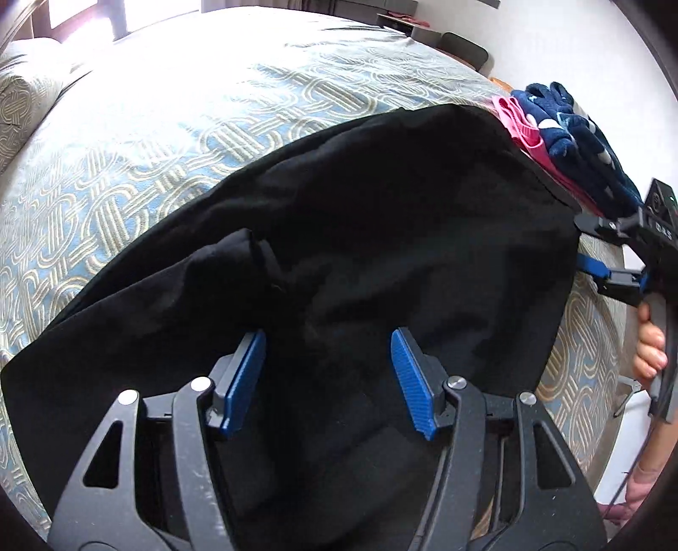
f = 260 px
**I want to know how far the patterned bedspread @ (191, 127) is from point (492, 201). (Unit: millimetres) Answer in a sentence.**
As the crow flies, the patterned bedspread @ (191, 127) to point (492, 201) is 297 millimetres.

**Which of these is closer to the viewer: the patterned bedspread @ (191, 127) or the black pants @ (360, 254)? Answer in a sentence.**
Between the patterned bedspread @ (191, 127) and the black pants @ (360, 254), the lens is nearest to the black pants.

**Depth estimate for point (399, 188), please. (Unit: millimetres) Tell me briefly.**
From the lens, point (399, 188) is about 169 millimetres away.

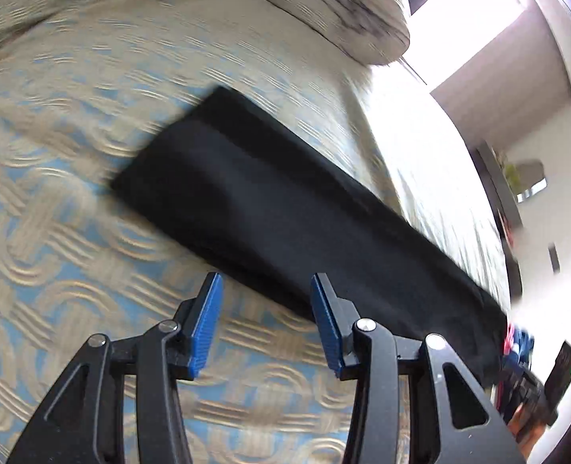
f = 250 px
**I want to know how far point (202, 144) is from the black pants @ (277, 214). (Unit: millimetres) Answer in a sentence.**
As the crow flies, point (202, 144) to the black pants @ (277, 214) is 73 millimetres.

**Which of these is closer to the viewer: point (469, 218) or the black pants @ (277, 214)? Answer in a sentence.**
Between point (469, 218) and the black pants @ (277, 214), the lens is nearest to the black pants @ (277, 214).

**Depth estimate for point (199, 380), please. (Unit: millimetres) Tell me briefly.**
From the lens, point (199, 380) is about 105 millimetres away.

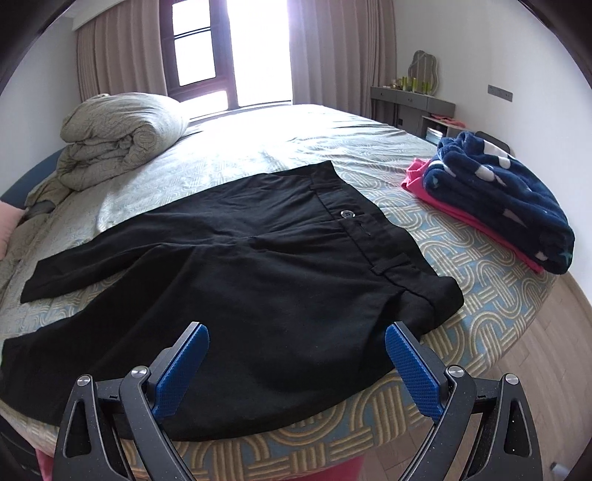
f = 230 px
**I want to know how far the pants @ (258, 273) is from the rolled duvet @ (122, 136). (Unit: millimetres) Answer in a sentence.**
As the crow flies, the pants @ (258, 273) to the rolled duvet @ (122, 136) is 949 millimetres.

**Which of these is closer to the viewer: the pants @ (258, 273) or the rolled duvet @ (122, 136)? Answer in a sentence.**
Between the pants @ (258, 273) and the rolled duvet @ (122, 136), the lens is nearest to the pants.

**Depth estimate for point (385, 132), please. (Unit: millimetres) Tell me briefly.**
From the lens, point (385, 132) is about 715 millimetres away.

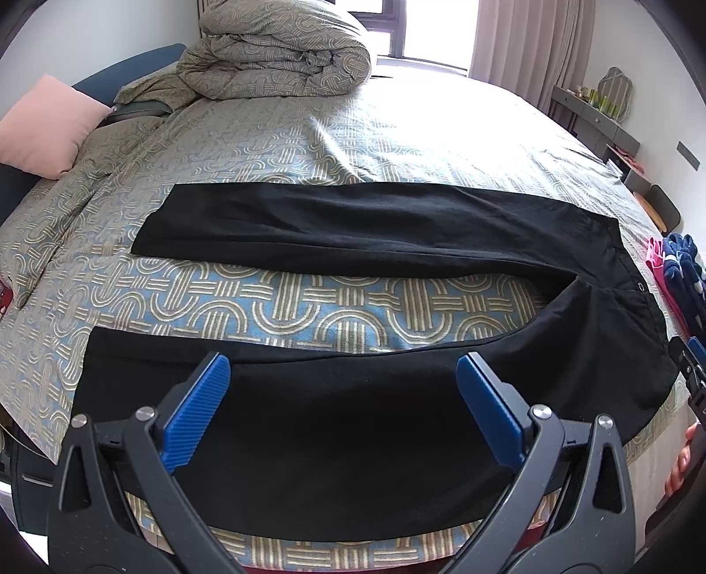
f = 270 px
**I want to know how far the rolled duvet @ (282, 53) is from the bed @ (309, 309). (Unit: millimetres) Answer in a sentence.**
As the crow flies, the rolled duvet @ (282, 53) to the bed @ (309, 309) is 817 millimetres.

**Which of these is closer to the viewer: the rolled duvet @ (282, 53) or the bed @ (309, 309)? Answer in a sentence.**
Between the rolled duvet @ (282, 53) and the bed @ (309, 309), the lens is nearest to the bed.

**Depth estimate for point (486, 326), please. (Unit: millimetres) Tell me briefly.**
From the lens, point (486, 326) is about 242 millimetres away.

